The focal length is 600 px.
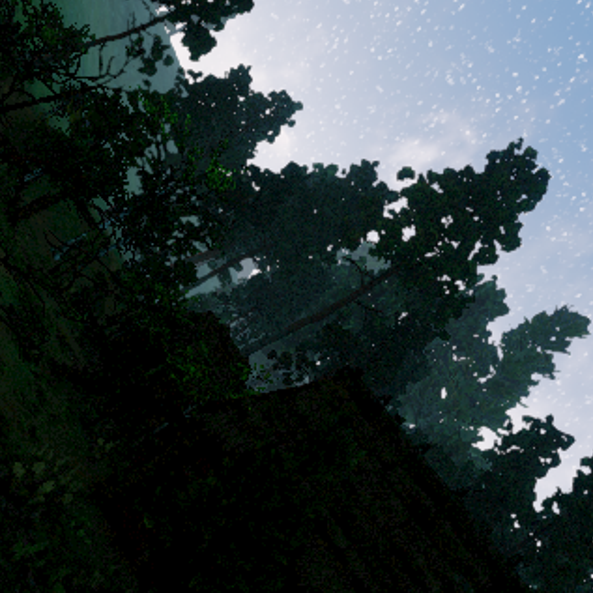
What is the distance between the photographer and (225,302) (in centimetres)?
7968

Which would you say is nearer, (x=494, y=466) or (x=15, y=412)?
(x=15, y=412)

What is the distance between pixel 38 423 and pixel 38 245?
22.8m

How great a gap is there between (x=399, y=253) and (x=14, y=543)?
214 feet

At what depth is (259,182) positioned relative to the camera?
71.6 meters

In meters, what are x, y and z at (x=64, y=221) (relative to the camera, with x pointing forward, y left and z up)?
(53.67, 20.33, 6.56)

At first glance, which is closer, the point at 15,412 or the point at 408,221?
the point at 15,412

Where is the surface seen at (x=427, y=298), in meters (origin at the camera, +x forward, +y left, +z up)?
(76.65, -17.12, -0.31)

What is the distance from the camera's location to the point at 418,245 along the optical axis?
66.8 metres

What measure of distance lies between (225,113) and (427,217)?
28108mm

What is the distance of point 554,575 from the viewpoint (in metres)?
64.5

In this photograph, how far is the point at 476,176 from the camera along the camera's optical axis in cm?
7633

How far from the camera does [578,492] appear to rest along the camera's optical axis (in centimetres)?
7152

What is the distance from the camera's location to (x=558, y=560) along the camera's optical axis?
69.1 m

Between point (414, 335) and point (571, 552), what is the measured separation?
2862cm

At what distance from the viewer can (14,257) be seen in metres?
24.0

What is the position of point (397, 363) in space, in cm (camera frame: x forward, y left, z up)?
(7006, -1213, -800)

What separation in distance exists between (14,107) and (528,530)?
81646 millimetres

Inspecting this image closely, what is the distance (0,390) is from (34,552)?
4.26 meters

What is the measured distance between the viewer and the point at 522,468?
72.8 meters
